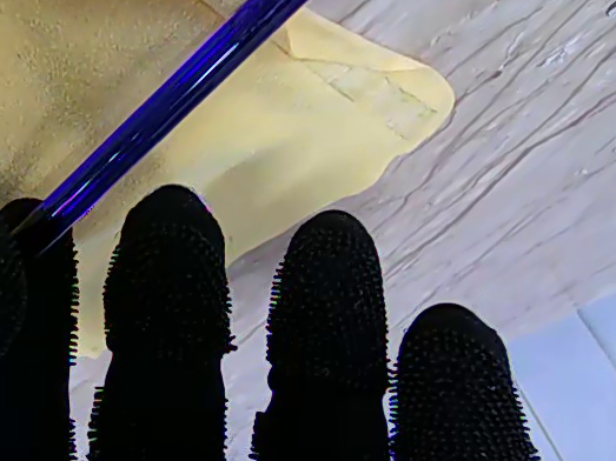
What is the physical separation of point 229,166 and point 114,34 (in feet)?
0.159

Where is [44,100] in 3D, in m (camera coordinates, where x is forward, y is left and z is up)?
(0.106, 0.045, 0.023)

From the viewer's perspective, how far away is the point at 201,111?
0.125 m

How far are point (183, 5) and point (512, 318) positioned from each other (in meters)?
0.299

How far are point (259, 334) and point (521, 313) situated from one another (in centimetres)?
16.6

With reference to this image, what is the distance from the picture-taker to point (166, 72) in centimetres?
11.3

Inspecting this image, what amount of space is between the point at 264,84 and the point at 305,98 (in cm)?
1.2

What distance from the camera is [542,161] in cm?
21.0

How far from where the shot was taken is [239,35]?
10.9cm

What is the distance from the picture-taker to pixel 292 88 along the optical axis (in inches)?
5.12

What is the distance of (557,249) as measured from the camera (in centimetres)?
28.9

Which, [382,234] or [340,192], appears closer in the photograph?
[340,192]

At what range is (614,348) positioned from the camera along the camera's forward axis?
0.399 meters

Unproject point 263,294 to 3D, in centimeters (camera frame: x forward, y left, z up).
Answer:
(21.4, 1.5, -2.1)

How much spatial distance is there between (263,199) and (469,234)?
0.326ft

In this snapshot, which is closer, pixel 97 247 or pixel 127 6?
pixel 127 6

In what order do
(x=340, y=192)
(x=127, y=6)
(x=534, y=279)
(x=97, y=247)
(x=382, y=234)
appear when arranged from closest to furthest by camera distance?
(x=127, y=6), (x=97, y=247), (x=340, y=192), (x=382, y=234), (x=534, y=279)

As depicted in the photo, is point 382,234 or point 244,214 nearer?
point 244,214

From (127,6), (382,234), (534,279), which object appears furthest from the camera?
(534,279)

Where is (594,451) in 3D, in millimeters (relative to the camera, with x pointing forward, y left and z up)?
(391, -151, -122)

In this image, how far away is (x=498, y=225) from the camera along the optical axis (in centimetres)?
24.1

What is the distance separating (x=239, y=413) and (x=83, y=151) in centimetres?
25.0

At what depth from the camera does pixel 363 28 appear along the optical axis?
127 mm
